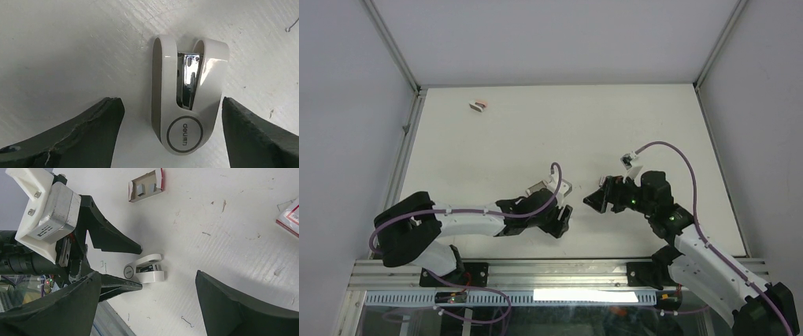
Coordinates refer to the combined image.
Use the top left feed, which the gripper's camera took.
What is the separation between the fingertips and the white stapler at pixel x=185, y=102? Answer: approx 1.3 centimetres
